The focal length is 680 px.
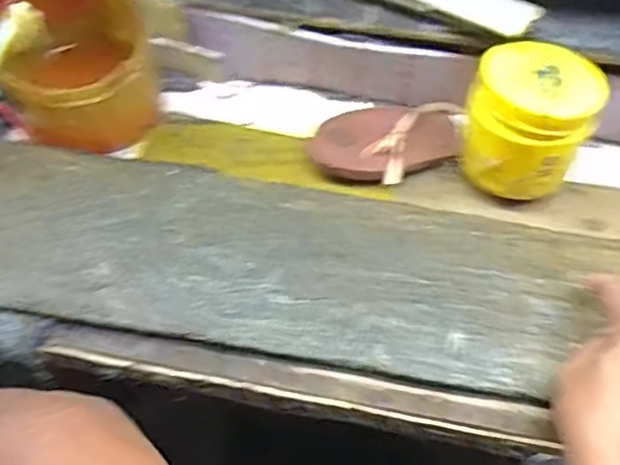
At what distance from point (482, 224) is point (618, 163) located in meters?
0.164

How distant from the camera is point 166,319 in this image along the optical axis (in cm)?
48.2

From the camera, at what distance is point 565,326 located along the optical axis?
47.4 centimetres

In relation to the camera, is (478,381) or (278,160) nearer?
(478,381)

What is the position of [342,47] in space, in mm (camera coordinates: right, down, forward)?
(29, -160, 597)

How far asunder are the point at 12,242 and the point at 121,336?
113mm

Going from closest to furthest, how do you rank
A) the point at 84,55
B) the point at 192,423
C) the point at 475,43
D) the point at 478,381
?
the point at 478,381
the point at 475,43
the point at 84,55
the point at 192,423

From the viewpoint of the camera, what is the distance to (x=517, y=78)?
509 mm

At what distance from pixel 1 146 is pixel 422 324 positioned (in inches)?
14.28

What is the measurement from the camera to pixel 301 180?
57.1 cm

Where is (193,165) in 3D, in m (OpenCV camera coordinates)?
(-0.098, -0.056, 0.588)

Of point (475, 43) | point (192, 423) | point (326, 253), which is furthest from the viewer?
point (192, 423)

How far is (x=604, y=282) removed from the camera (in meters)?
0.458

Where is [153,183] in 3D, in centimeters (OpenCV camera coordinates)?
(-12.5, -3.9, 55.9)

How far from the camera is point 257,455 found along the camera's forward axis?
2.802 feet

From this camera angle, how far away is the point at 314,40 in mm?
604

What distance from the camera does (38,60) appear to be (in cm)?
62.2

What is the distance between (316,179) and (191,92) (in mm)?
174

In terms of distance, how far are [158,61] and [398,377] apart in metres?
0.368

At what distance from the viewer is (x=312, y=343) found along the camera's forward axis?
470 mm

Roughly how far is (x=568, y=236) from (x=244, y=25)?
0.331m

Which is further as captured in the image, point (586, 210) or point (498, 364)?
point (586, 210)

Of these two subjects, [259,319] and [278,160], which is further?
[278,160]
